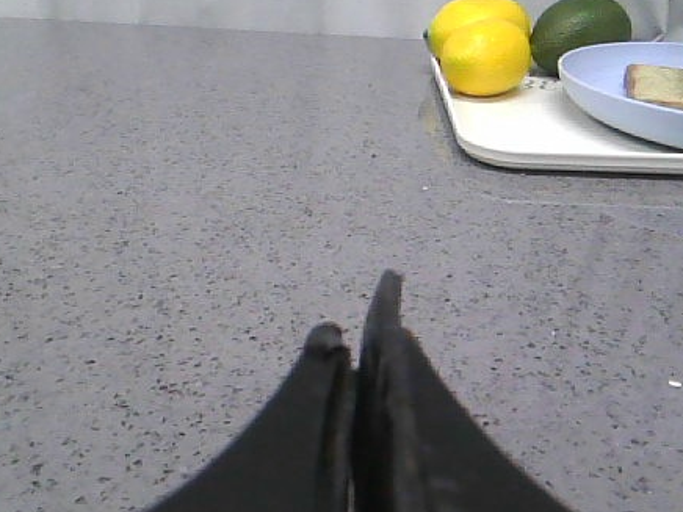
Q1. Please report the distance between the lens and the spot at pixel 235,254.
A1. 0.335 m.

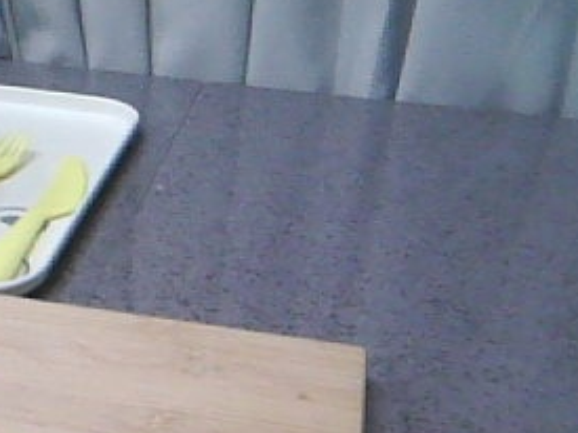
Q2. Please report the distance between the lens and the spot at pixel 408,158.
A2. 0.668 m.

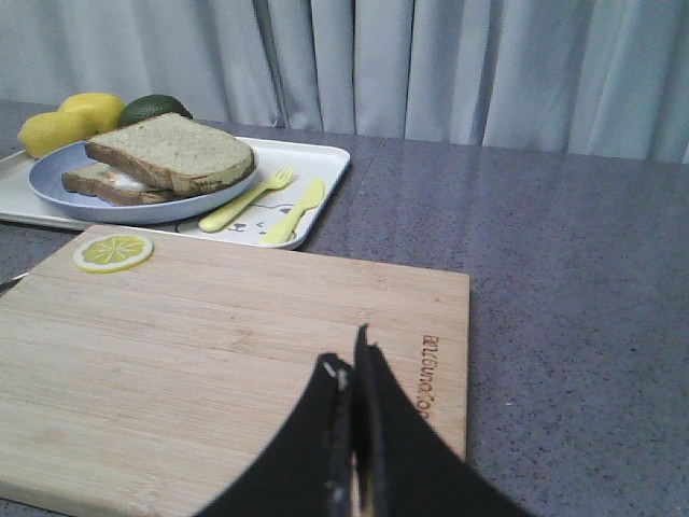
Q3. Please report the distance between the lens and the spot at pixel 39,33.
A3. 0.795 m.

